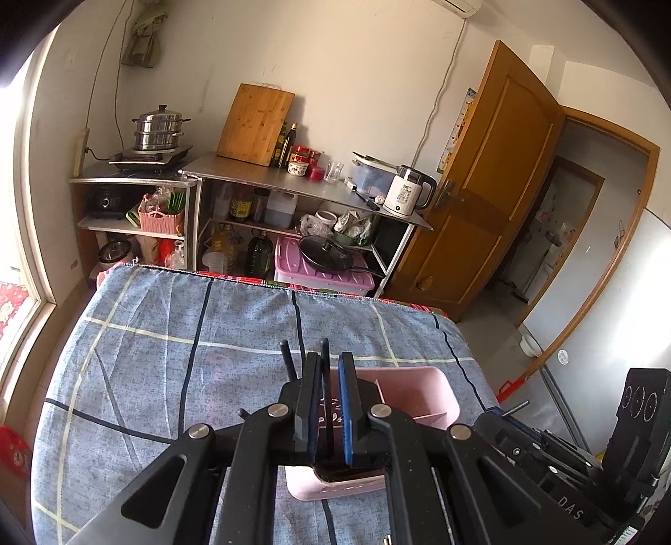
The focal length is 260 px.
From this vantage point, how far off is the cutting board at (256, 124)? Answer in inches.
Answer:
The depth is 43.6 in.
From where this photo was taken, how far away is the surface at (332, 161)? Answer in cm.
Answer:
136.7 cm from the camera.
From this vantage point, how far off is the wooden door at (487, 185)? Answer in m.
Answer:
Approximately 1.207 m.
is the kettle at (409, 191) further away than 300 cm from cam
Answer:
no
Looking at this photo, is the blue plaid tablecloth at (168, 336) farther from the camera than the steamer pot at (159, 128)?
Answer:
no
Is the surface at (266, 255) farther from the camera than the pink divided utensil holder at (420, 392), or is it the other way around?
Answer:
The surface at (266, 255) is the farther one.
